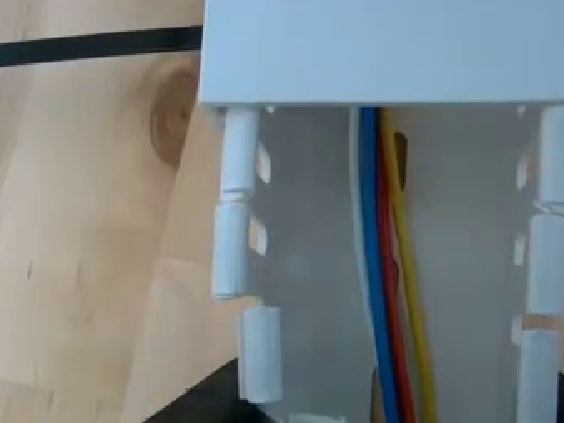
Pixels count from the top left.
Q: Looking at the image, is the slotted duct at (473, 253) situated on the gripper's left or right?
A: Hmm, right.
